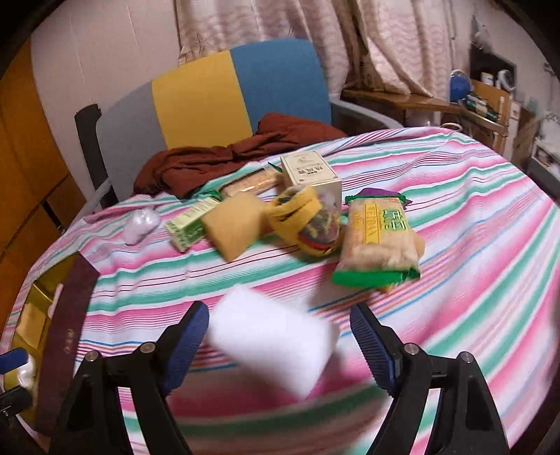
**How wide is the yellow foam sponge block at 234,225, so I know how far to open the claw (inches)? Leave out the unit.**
2.7

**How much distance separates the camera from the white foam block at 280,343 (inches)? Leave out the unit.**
5.0

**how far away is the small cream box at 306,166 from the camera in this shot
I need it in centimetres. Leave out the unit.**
24.3

